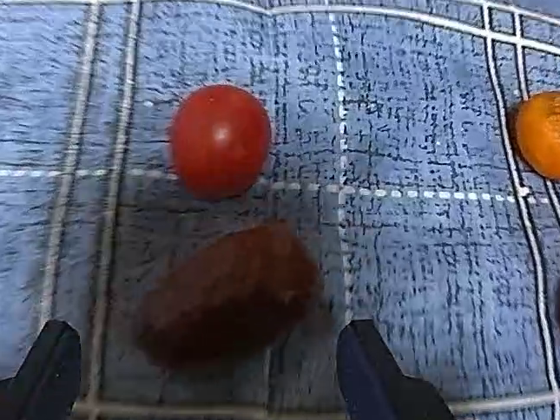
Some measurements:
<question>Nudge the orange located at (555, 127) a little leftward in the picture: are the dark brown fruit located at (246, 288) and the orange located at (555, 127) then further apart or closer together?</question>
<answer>closer together</answer>
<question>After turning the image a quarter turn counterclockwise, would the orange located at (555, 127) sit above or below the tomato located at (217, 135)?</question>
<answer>above</answer>
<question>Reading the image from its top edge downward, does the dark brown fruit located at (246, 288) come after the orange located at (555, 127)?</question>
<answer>yes</answer>
